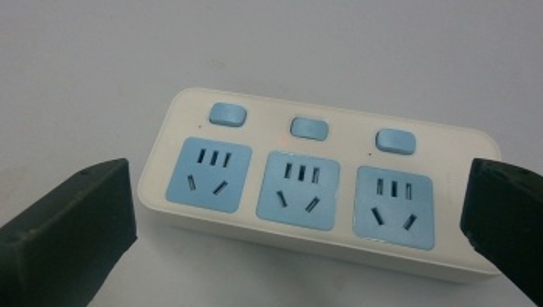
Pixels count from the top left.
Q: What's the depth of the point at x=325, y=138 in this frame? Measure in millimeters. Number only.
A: 167
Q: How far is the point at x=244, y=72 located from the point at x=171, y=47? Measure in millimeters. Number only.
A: 58
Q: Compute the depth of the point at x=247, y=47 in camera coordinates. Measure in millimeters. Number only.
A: 237
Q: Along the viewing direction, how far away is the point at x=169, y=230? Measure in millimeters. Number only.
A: 175
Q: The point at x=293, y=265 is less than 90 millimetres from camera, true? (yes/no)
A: No
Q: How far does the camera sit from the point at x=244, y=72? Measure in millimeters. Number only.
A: 226
